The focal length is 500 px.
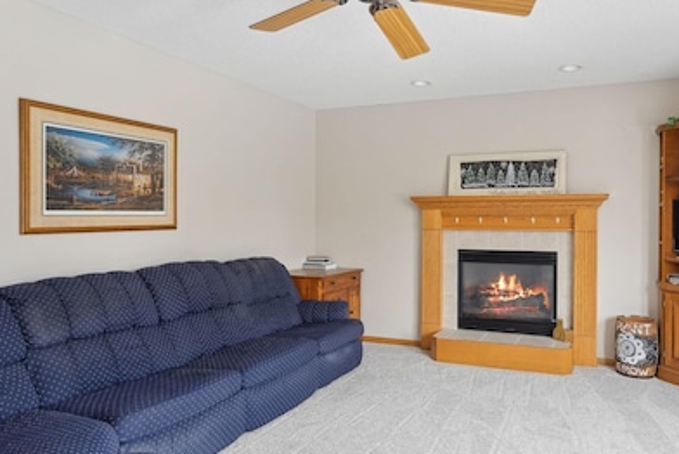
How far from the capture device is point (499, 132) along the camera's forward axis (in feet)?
15.5

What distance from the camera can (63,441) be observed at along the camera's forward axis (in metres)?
2.12

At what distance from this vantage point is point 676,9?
2613 mm

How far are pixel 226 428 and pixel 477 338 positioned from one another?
2455mm

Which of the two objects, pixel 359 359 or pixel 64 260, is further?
pixel 359 359

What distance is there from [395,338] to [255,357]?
7.50 feet

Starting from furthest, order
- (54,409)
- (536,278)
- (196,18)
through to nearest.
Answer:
(536,278)
(196,18)
(54,409)

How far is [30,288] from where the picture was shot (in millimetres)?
2861

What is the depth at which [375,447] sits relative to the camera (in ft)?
9.26

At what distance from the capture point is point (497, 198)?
459cm

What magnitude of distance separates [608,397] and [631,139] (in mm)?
2227

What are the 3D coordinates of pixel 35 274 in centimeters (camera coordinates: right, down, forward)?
(-170, 27, 315)

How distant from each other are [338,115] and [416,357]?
2.71 metres

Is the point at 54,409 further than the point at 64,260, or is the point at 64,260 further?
the point at 64,260

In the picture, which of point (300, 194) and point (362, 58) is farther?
point (300, 194)

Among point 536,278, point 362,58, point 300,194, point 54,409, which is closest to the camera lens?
point 54,409

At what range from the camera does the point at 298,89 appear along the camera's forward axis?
479 centimetres

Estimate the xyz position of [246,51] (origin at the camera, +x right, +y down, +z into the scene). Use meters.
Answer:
(-0.64, -1.26, 3.74)

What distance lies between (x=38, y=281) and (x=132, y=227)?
75 centimetres

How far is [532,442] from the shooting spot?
2782 millimetres

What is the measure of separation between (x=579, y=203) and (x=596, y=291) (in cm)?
82

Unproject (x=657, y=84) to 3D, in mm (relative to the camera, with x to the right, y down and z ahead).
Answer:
(2761, -1242, 4034)

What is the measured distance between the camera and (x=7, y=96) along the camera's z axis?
9.80 ft
